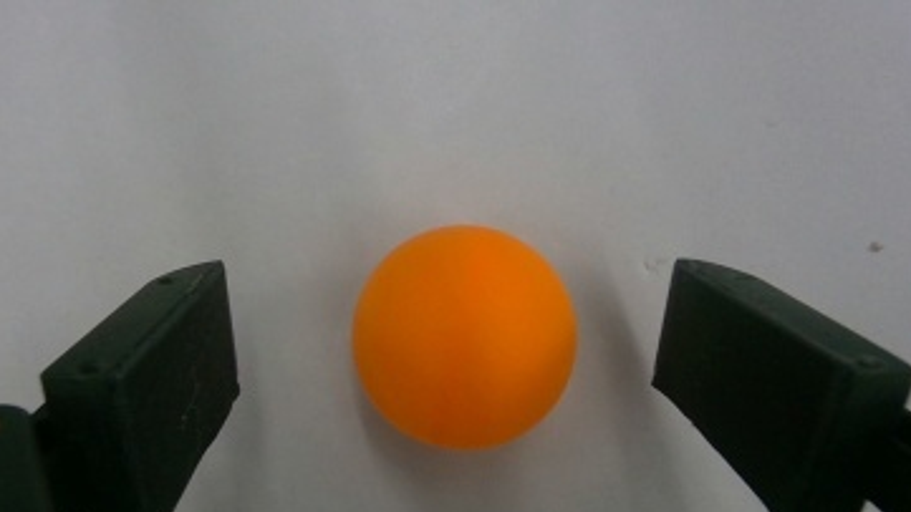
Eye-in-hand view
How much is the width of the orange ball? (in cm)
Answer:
Approx. 3.9 cm
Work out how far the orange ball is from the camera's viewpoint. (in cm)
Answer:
Approx. 8.7 cm
